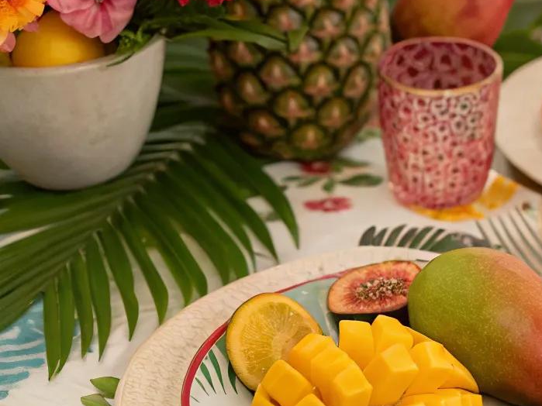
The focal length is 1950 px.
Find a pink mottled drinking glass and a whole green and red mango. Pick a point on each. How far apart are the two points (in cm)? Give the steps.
Pink mottled drinking glass: pixel (438, 118), depth ≈ 135.4 cm
Whole green and red mango: pixel (502, 329), depth ≈ 111.3 cm
Difference in the image plane ≈ 11.6 cm
Depth difference = 135.4 − 111.3 = 24.1 cm
Distance = √(difference in the image plane² + depth difference²) = √(11.6² + 24.1²) = 26.7 cm
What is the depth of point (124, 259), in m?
1.310
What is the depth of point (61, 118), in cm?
134.0
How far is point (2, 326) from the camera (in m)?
1.255
